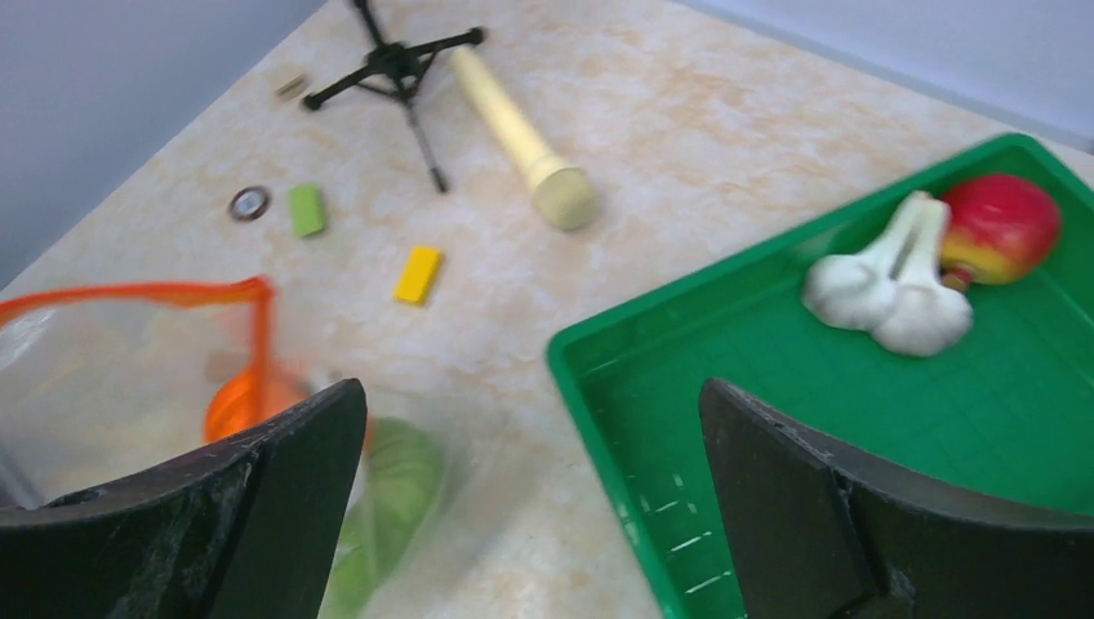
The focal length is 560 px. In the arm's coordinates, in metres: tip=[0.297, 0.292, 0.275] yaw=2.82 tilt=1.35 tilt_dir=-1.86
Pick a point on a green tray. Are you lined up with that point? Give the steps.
Green tray: pixel (978, 413)
Where the gripper would land if lowered straight down: (586, 519)
Error right in the image ≈ 0.266 m
Error up in the image ≈ 0.061 m
Image right, in the arm's axes = (cos(yaw), sin(yaw)) = (cos(2.82), sin(2.82)) = (-0.949, 0.316)
Image up, in the arm's axes = (-sin(yaw), cos(yaw)) = (-0.316, -0.949)
Move = error right × image right + error up × image up = 0.266 × (-0.949, 0.316) + 0.061 × (-0.316, -0.949) = (-0.272, 0.026) m
Goal = tip + move = (0.297, 0.292) + (-0.272, 0.026) = (0.025, 0.318) m
Distance to move = √((-0.272)² + 0.026²) = 0.273 m
Lined up (within 0.02 m)? 0.273 ≥ 0.02, so no
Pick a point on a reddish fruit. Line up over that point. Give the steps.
Reddish fruit: pixel (1000, 239)
Where the gripper would land if lowered straight down: (586, 519)
Error right in the image ≈ 0.275 m
Error up in the image ≈ 0.156 m
Image right, in the arm's axes = (cos(yaw), sin(yaw)) = (cos(2.82), sin(2.82)) = (-0.949, 0.316)
Image up, in the arm's axes = (-sin(yaw), cos(yaw)) = (-0.316, -0.949)
Move = error right × image right + error up × image up = 0.275 × (-0.949, 0.316) + 0.156 × (-0.316, -0.949) = (-0.310, -0.061) m
Goal = tip + move = (0.297, 0.292) + (-0.310, -0.061) = (-0.013, 0.231) m
Distance to move = √((-0.310)² + (-0.061)²) = 0.316 m
Lined up before moving (within 0.02 m)? 0.316 ≥ 0.02, so no
